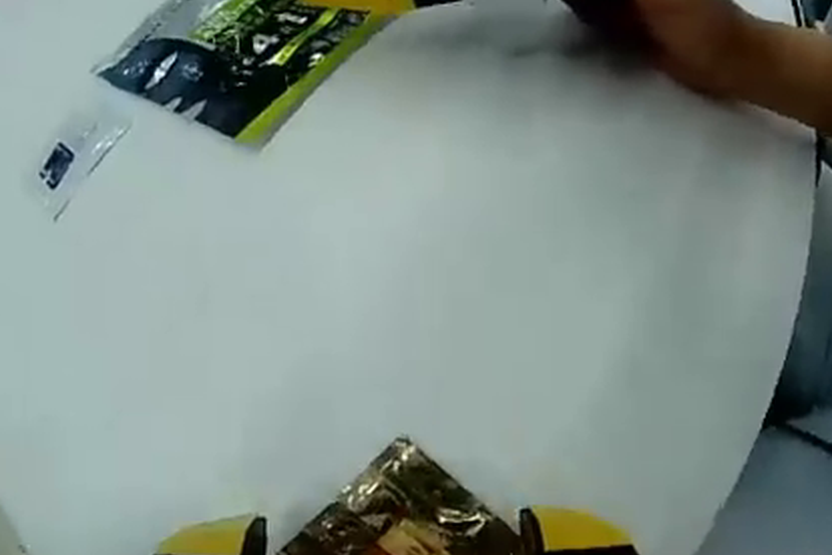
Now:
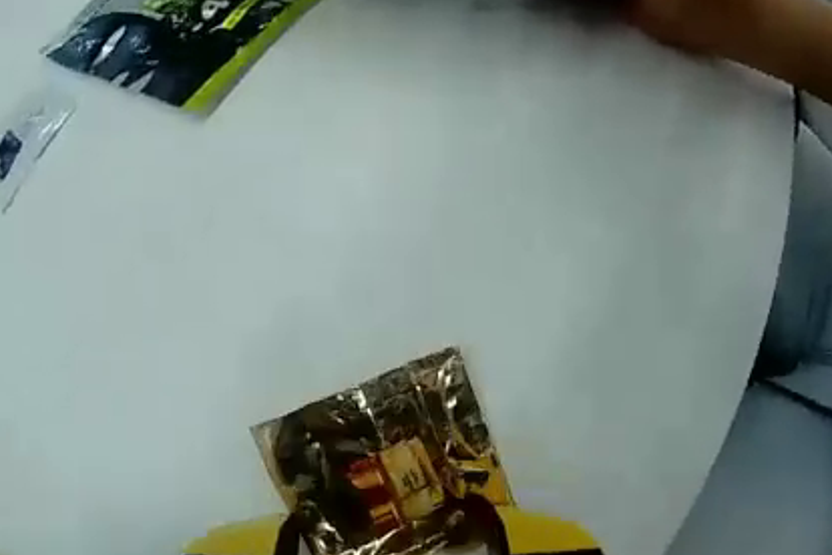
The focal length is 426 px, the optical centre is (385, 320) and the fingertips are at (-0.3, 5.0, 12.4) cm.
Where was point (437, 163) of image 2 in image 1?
[475, 207]
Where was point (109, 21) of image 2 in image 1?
[160, 46]
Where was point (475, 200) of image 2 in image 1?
[509, 243]
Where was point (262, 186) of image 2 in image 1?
[310, 220]
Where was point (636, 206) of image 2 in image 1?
[660, 250]
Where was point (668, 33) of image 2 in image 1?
[696, 79]
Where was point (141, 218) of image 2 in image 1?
[193, 241]
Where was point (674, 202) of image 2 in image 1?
[696, 246]
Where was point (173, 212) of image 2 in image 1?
[224, 238]
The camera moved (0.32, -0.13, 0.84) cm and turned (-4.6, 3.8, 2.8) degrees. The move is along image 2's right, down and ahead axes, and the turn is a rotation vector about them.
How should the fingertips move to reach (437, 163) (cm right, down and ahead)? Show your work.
Match in image 1: (475, 207)
Lens distortion: small
With the camera's turn undone = (475, 207) rotated by (4.6, -3.8, -2.8) degrees = (441, 167)
Shift in x = 441 - 437 = 4 px, too small to triangulate
Depth ~ 13.4 cm
Right of the camera ~ 1.7 cm
Down from the camera ~ -5.2 cm
From the fingertips = (right, down, depth) - fingertips = (1.7, -5.2, 13.4) - (-0.3, 5.0, 12.4) = (2.0, -10.2, 1.0) cm
Between the fingers? no
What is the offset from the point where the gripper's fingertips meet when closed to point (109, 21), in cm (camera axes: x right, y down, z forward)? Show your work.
Match in image 1: (160, 46)
Lens distortion: too large to triangulate
Depth ~ 15.1 cm
Right of the camera ~ -15.1 cm
Down from the camera ~ -16.4 cm
From the fingertips = (right, down, depth) - fingertips = (-15.1, -16.4, 15.1) - (-0.3, 5.0, 12.4) = (-14.8, -21.4, 2.7) cm
Between the fingers? no
